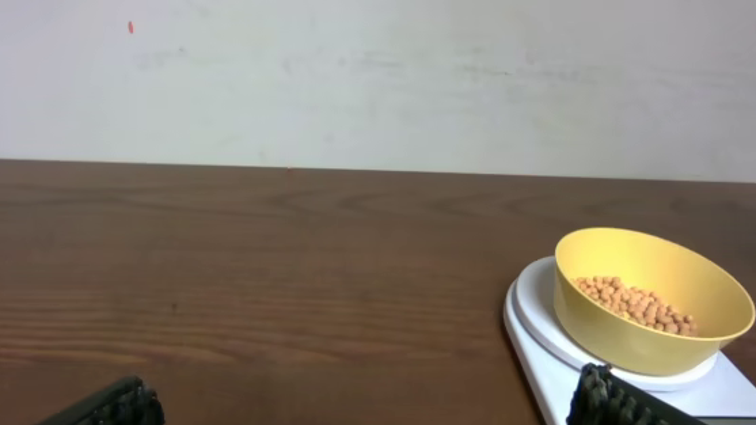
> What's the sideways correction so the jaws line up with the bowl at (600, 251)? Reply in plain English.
Centering the tool tip on the bowl calls for a sideways translation of 0.183 m right.
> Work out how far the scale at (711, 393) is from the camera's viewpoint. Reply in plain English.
The camera sees the scale at a depth of 0.288 m.
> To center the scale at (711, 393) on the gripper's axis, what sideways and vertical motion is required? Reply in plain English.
The sideways and vertical offset from the gripper's axis to the scale at (711, 393) is 0.227 m right and 0.142 m down.
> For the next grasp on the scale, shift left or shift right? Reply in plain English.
Relative to the end effector, the scale falls on the right.
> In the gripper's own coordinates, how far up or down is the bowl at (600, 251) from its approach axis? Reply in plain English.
The up/down offset of the bowl at (600, 251) from the tool axis, in the end effector's frame, is 0.084 m down.
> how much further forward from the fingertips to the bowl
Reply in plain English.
Along the gripper's pointing direction, the bowl lies ahead of the fingertips by 0.236 m.
